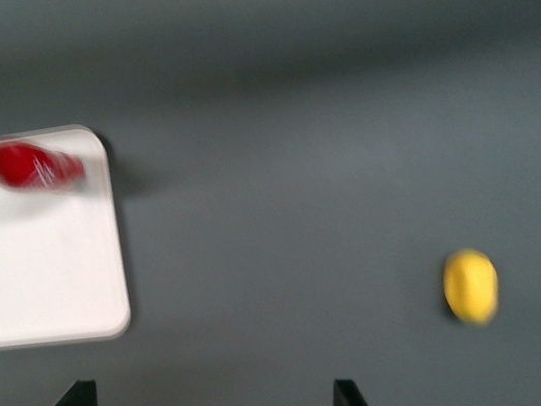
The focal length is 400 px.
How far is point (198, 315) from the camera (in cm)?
51.8
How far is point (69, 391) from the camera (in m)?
0.13
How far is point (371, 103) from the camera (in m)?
0.48
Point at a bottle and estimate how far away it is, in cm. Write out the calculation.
Location: (21, 166)
Edges: (12, 186), (14, 142)
Span in the image = √((14 − 12)² + (186 − 142)²) = 44 px
True span ≈ 4.3 cm
Depth = focal length × true span / span in the image = 400 × 4.3 / 44 = 39.1 cm
